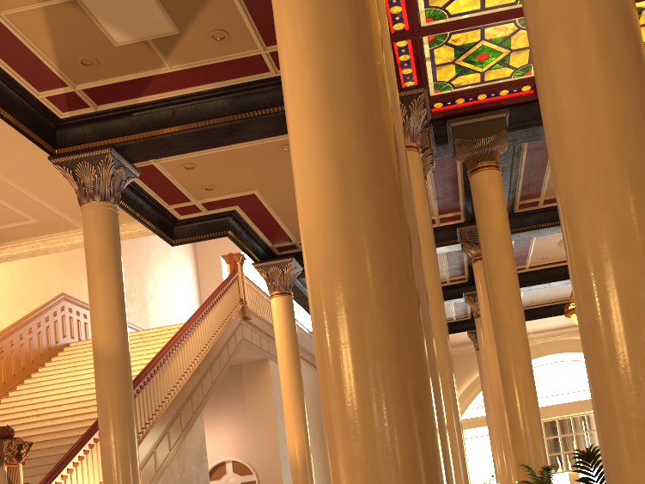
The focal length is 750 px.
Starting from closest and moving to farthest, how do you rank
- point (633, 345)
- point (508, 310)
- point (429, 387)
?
point (633, 345), point (429, 387), point (508, 310)

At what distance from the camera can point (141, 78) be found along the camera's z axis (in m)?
7.62

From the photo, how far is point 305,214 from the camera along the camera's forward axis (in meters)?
2.41

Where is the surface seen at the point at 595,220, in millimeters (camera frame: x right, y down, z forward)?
(804, -69, 2177)

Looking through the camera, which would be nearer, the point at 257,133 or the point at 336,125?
the point at 336,125

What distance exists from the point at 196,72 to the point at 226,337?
845cm

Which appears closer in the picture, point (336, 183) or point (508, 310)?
point (336, 183)

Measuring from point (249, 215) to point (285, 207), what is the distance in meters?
0.54

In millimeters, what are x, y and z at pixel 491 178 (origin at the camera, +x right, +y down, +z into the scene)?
(1819, -688, 8170)

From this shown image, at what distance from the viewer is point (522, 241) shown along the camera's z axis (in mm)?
13595

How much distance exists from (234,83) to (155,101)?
826 millimetres

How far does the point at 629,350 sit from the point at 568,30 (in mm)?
1006

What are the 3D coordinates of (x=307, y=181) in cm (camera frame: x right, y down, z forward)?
(-4, -18, 241)

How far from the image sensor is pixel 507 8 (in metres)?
7.07

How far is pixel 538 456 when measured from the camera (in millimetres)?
7161

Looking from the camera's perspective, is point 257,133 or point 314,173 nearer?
point 314,173

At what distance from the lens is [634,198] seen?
2.15 meters

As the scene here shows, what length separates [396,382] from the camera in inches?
84.4

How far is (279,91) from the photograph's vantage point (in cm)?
785

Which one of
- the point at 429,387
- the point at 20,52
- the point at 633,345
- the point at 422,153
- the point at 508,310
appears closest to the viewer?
the point at 633,345

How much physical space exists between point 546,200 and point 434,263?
525 cm

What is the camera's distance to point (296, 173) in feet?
8.13

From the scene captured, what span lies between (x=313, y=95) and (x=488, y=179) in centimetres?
599
